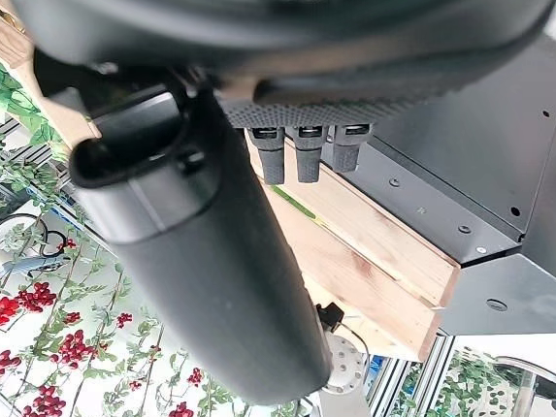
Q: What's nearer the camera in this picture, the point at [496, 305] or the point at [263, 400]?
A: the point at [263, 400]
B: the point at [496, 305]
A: A
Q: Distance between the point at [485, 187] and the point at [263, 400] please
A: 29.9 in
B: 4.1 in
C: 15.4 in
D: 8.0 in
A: C
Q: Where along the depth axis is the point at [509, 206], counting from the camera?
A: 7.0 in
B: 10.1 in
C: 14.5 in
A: C
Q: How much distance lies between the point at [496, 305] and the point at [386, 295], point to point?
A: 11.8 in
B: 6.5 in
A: B
